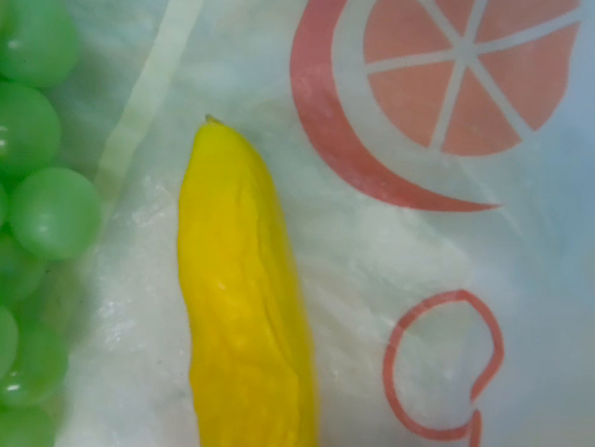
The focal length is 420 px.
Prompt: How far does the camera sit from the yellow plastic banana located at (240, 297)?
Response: roughly 3.2 inches

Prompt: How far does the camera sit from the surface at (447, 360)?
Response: roughly 4.0 inches

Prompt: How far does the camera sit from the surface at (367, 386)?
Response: roughly 4.1 inches

